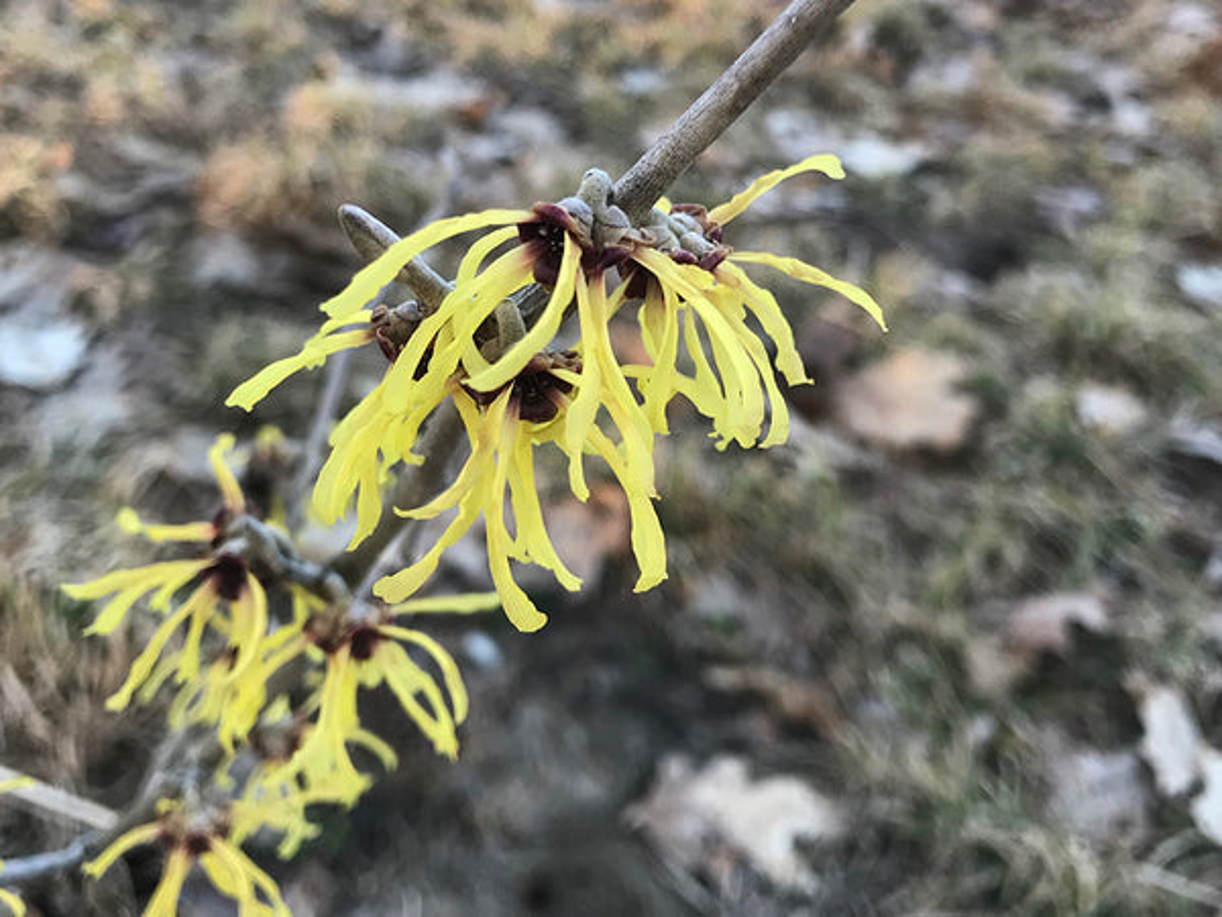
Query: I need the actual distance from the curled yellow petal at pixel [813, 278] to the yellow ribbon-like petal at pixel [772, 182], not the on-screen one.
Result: Roughly 1.2 cm.
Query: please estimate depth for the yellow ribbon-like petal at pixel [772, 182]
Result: Roughly 12.6 cm.
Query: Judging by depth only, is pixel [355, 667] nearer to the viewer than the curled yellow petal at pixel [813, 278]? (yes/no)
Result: No.
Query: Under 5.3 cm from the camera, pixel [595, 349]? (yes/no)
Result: No.
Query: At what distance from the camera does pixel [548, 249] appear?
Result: Roughly 11.7 cm.
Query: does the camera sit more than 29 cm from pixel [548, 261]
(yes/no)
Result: No.
